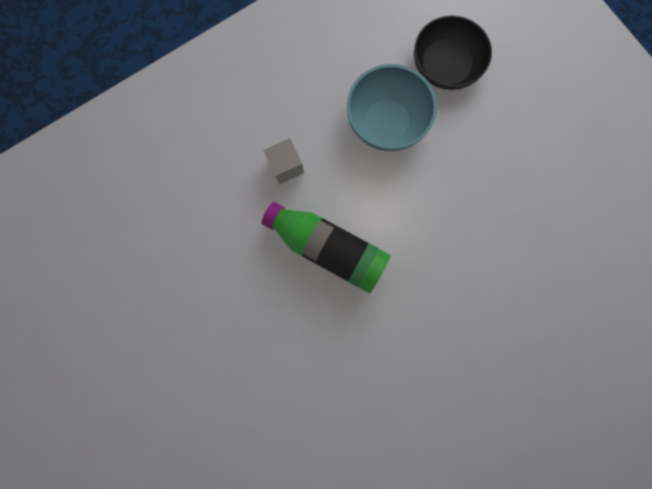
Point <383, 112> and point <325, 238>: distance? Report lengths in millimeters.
187

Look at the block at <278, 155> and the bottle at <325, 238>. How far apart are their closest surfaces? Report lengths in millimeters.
28

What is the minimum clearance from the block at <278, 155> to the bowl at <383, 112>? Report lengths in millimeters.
70

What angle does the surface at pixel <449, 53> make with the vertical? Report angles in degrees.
90

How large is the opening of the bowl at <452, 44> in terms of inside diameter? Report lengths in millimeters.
89

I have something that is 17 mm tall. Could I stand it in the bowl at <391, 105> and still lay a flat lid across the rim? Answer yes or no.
yes

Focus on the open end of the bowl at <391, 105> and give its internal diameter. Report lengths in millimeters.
97

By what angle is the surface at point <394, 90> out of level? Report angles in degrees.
43

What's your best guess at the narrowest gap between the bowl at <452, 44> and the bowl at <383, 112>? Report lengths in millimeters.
11

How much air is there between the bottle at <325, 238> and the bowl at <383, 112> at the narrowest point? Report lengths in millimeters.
101

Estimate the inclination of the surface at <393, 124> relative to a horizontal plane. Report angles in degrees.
0

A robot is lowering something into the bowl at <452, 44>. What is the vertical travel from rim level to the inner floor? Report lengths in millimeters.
22

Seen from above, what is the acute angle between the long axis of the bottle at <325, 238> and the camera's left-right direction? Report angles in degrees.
29

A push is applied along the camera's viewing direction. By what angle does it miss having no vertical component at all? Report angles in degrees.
82

